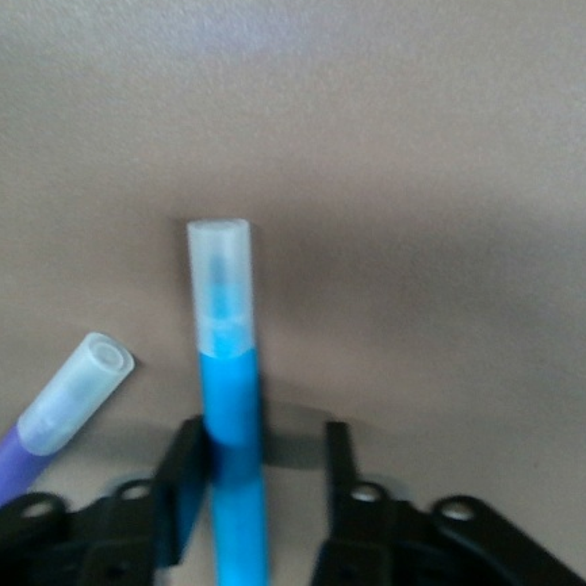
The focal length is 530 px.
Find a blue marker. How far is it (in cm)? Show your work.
Location: (221, 251)
Edge pixels: (204, 404), (257, 401)
Size in pixels = √((257 - 204)² + (404 - 401)²) = 53 px
True size ≈ 1.4 cm
Distance = focal length · true size / size in pixels = 530 · 1.4 / 53 = 14.0 cm
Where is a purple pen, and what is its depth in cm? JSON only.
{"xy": [100, 363], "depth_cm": 14.4}
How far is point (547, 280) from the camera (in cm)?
14.6
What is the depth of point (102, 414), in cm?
15.3
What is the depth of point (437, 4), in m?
0.126
